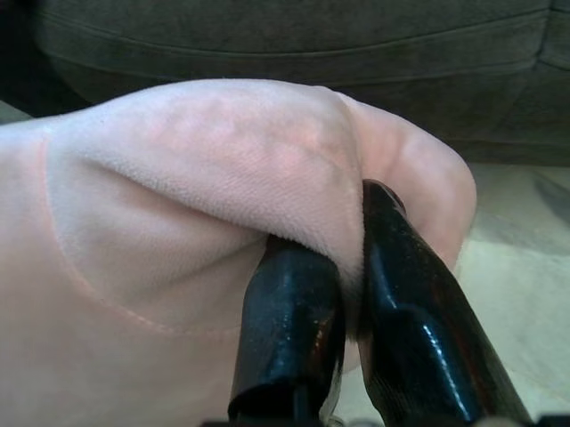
- Who is nearer to the camera, the point at (165, 48) or the point at (442, 237)?
- The point at (442, 237)
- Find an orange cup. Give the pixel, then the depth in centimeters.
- I don't see an orange cup.
- Find a pink pillow. Give the pixel, then the depth in centimeters.
- (204, 204), 7 centimeters
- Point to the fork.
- I'd need a view that shows the fork, and this one doesn't.
